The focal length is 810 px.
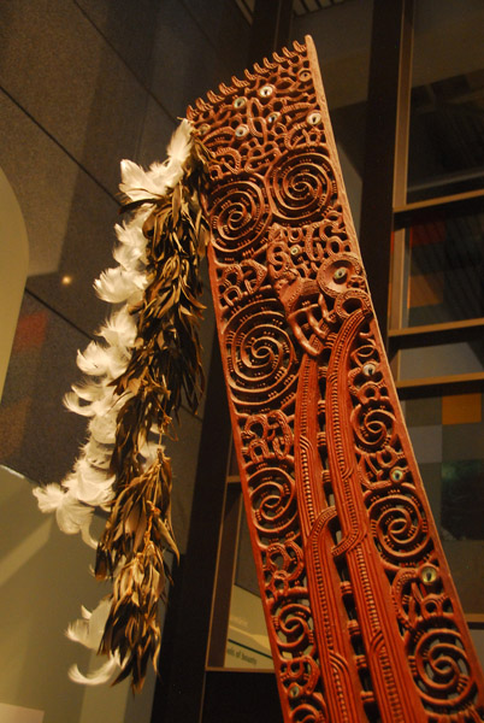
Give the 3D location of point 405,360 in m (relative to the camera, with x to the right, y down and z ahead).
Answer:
(0.73, 0.00, 3.60)

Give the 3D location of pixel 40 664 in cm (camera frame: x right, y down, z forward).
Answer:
(-70, 106, 282)

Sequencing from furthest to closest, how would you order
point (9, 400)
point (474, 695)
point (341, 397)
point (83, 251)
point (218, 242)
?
point (83, 251) → point (9, 400) → point (218, 242) → point (341, 397) → point (474, 695)

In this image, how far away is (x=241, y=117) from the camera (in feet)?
8.61

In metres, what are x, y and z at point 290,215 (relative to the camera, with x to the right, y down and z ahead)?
(0.15, -0.44, 2.42)

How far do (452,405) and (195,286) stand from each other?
54.6 inches

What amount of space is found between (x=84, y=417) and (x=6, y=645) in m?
0.95

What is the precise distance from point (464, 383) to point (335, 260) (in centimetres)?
138

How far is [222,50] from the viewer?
4840mm

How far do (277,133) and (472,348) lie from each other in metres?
1.44

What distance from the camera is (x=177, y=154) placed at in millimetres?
2598

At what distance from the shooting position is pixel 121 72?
3984mm

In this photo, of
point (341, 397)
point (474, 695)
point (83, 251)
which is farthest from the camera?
point (83, 251)

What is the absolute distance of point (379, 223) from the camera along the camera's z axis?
12.9ft

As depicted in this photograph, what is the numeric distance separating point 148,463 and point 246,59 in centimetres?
348

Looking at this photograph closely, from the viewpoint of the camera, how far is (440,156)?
3975 mm

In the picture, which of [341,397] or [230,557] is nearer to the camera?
[341,397]

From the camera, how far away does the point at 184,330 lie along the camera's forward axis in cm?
242

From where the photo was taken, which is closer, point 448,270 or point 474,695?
point 474,695

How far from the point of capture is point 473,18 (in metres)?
4.30

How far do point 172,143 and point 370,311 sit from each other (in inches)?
37.5

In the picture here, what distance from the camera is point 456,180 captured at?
3.91 m

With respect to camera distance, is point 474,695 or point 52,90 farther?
point 52,90
